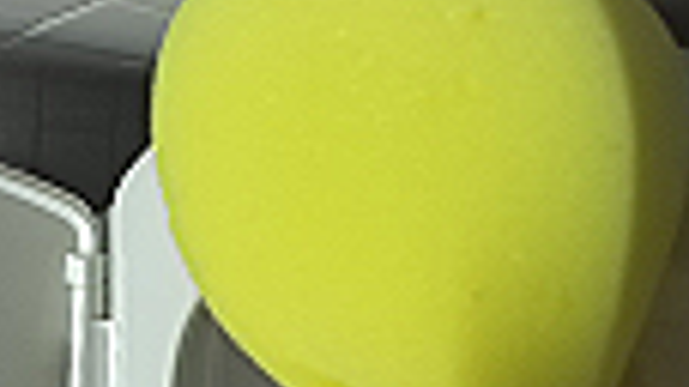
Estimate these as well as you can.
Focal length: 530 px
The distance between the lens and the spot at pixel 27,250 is 34.7 cm.
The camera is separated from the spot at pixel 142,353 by 32.4 cm.
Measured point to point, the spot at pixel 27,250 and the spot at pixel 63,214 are 3.1 cm apart.
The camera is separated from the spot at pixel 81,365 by 34.6 cm.
